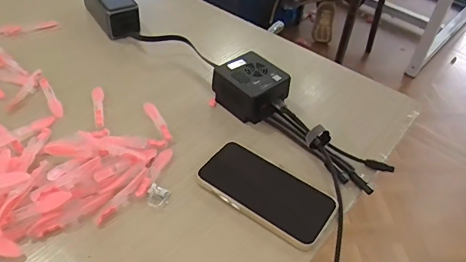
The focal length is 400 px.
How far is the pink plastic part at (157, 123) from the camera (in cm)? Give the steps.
Edges: (146, 102), (171, 140)
Real size ≈ 5.7 cm
Apparent size = √((171 - 146)² + (140 - 102)²) = 45 px
Depth = focal length · real size / apparent size = 400 · 5.7 / 45 = 50.7 cm
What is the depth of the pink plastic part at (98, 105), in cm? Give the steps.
Edges: (98, 86), (98, 128)
Real size ≈ 5.3 cm
Apparent size = 128 - 86 = 42 px
Depth = focal length · real size / apparent size = 400 · 5.3 / 42 = 50.5 cm
